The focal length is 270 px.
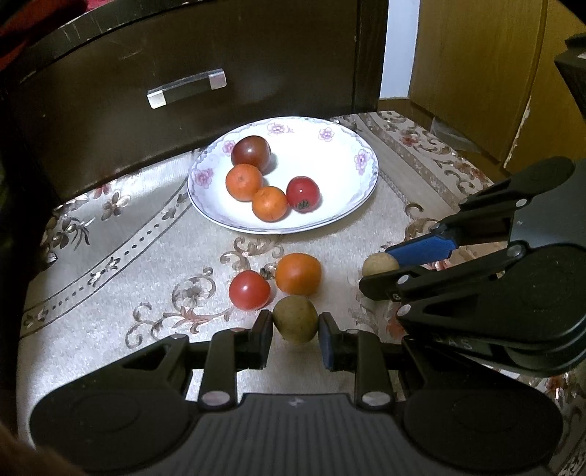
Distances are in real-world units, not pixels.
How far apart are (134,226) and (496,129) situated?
0.83 metres

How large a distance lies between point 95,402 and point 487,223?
181 millimetres

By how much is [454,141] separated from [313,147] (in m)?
0.67

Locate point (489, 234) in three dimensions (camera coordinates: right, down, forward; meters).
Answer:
(0.109, -0.011, 0.124)

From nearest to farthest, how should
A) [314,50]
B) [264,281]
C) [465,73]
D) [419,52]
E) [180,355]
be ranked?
[180,355], [264,281], [314,50], [465,73], [419,52]

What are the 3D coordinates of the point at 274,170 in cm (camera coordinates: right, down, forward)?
(-2.2, -8.8, 27.9)

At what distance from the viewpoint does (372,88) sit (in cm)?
33.6

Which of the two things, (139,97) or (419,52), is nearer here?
(139,97)

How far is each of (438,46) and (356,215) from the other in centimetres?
78.2

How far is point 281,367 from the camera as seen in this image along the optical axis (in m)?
0.17

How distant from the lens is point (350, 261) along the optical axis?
0.22 m

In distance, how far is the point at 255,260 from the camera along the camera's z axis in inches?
8.71

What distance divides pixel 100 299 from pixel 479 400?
0.27 meters

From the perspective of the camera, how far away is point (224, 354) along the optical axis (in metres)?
0.08

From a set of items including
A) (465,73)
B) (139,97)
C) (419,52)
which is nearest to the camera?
(139,97)

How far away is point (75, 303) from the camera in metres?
0.19

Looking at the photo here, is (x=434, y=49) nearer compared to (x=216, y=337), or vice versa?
(x=216, y=337)

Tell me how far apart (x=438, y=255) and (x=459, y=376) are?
0.10m

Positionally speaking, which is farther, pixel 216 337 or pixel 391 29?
pixel 391 29

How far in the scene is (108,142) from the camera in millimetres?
256

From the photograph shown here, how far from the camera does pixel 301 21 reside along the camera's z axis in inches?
9.14

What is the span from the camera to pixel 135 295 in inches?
7.95

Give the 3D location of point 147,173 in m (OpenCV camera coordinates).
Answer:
(-0.182, -0.099, 0.292)
